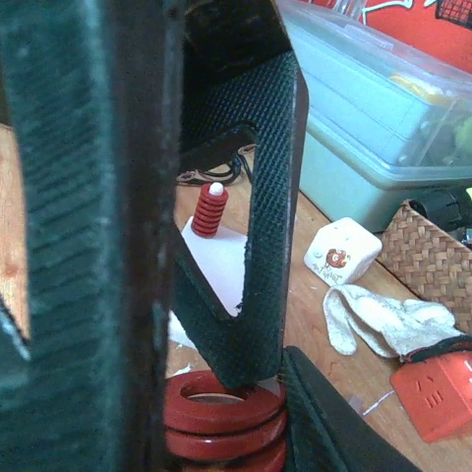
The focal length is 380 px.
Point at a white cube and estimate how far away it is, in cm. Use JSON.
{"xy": [342, 251], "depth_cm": 40.6}
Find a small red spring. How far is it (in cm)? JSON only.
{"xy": [209, 209], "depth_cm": 39.5}
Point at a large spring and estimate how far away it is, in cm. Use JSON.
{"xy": [225, 426], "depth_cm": 6.9}
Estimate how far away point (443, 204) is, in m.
0.437
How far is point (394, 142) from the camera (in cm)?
44.4
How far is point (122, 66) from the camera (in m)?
0.030
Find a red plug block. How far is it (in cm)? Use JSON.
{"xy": [451, 385], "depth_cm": 28.9}
